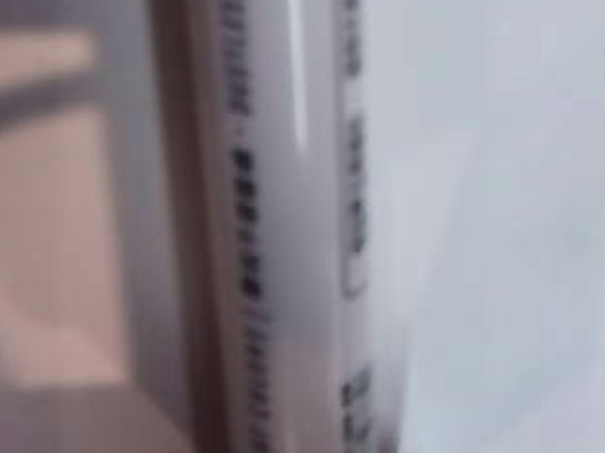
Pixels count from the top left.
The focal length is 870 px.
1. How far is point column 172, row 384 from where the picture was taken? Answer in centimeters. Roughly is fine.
10 cm.
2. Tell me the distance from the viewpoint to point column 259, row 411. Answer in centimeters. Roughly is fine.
9 cm.
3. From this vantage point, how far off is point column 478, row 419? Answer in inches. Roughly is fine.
4 in.
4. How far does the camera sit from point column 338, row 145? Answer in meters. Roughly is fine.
0.08 m.
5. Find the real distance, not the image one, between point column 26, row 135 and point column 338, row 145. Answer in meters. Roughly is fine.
0.03 m.
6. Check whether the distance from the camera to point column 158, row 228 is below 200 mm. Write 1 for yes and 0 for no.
1
